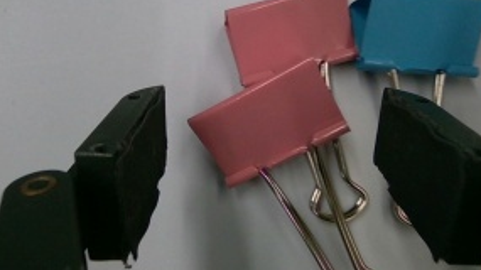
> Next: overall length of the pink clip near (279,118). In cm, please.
It comes to about 4.0cm.
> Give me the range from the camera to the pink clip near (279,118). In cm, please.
I'd estimate 10.8cm.
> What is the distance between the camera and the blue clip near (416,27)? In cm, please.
12.1cm from the camera.
